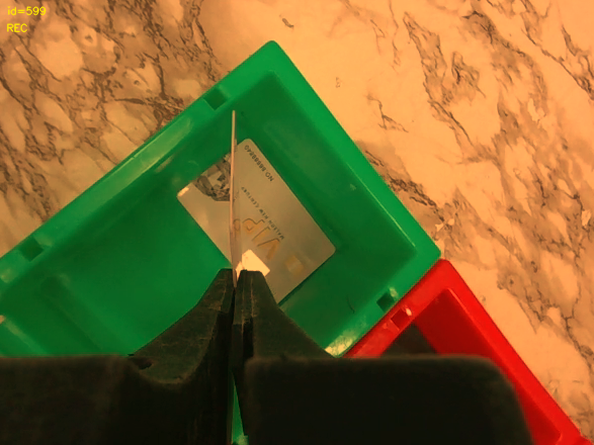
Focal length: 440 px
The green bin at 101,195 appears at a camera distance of 15.7 centimeters.
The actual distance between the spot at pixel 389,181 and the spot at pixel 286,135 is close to 9.4 centimeters.
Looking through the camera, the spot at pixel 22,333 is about 18.1 centimeters away.
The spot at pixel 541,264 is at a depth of 31.6 centimeters.
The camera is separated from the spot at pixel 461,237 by 29.7 centimeters.
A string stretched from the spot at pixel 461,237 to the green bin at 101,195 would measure 22.9 centimeters.
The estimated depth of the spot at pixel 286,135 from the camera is 21.3 centimeters.
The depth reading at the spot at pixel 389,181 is 28.1 centimeters.
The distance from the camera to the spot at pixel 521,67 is 30.9 centimeters.
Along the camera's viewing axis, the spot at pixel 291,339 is 8.6 centimeters out.
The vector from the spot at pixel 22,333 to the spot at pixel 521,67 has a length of 33.7 centimeters.
